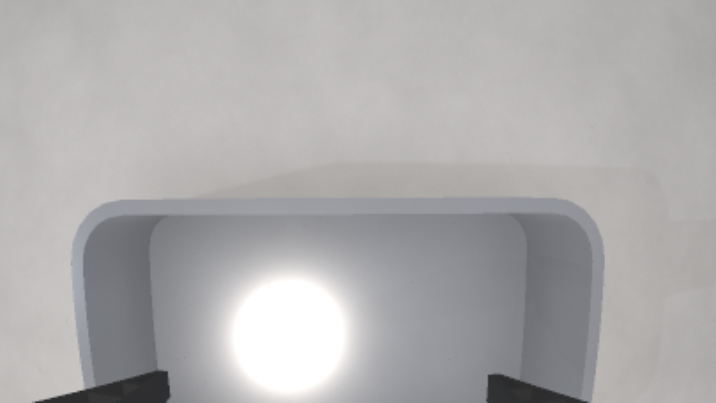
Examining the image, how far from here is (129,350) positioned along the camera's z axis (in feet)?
0.579

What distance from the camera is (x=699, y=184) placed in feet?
0.724

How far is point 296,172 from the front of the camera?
212mm

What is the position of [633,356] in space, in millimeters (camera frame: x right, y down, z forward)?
(155, 87, 218)

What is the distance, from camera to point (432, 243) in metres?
0.211

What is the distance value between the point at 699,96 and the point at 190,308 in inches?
12.13

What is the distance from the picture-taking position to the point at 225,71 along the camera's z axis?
211mm

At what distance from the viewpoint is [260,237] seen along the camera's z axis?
0.208 meters

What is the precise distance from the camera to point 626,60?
219 millimetres

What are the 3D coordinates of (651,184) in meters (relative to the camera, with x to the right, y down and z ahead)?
(0.161, -0.010, 0.219)

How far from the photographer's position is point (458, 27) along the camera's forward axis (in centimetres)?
21.5
